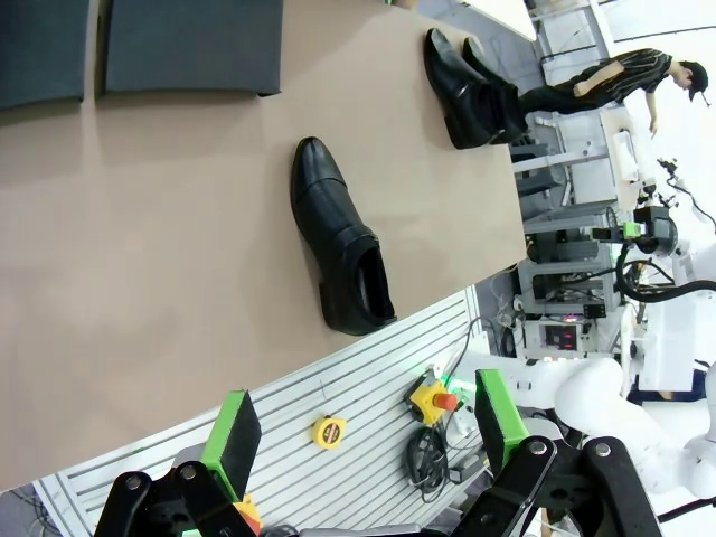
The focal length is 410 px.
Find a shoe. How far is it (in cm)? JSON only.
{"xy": [356, 307], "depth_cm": 49.8}
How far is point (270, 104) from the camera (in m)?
0.518
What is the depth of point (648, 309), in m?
2.192
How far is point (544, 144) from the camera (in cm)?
260.2
